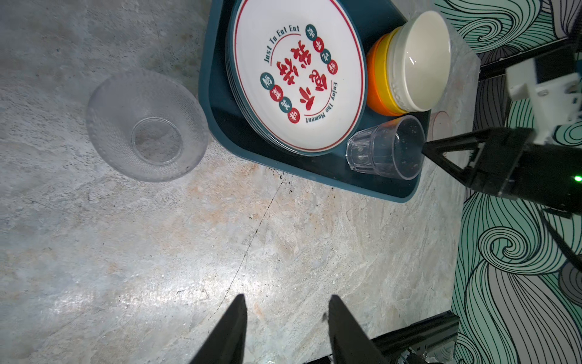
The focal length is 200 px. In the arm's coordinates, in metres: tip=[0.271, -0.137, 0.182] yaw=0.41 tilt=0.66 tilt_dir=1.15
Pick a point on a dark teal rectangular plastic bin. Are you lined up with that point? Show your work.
Dark teal rectangular plastic bin: at (374, 15)
Where the gripper would land if lowered vertically: (211, 227)
Error right in the image ≈ 0.218 m
Error up in the image ≈ 0.273 m
Image right, in the arm's axes = (cos(yaw), sin(yaw)) = (cos(0.41), sin(0.41)) = (0.917, 0.399)
Image up, in the arm's axes = (-sin(yaw), cos(yaw)) = (-0.399, 0.917)
Move = error right * image right + error up * image up = 0.218 * (0.917, 0.399) + 0.273 * (-0.399, 0.917) = (0.091, 0.337) m
Goal = tip + move = (0.271, -0.137) + (0.091, 0.337) = (0.362, 0.200) m
Length of the move = sqrt(0.091^2 + 0.337^2) = 0.349 m
Lined up (within 0.02 m)? 0.349 >= 0.02, so no
